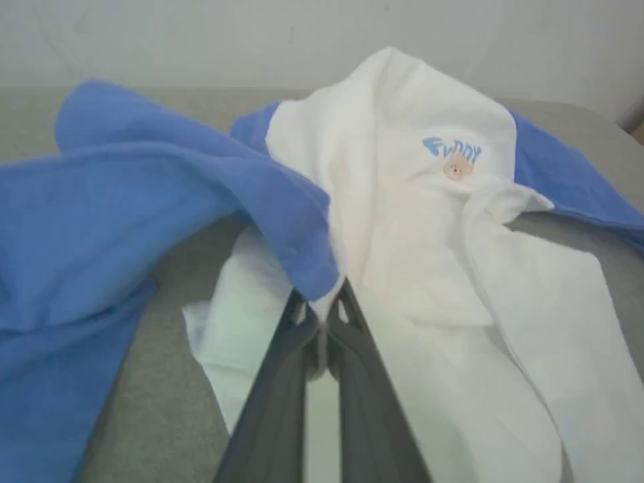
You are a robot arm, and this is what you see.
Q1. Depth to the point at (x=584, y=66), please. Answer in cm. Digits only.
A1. 54.9

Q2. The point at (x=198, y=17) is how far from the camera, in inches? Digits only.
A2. 13.7

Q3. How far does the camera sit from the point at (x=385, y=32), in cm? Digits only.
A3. 41.4

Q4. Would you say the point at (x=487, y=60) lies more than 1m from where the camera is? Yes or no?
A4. No.

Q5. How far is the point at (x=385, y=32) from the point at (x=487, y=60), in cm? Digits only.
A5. 18.8

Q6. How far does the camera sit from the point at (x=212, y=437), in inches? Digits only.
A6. 5.7

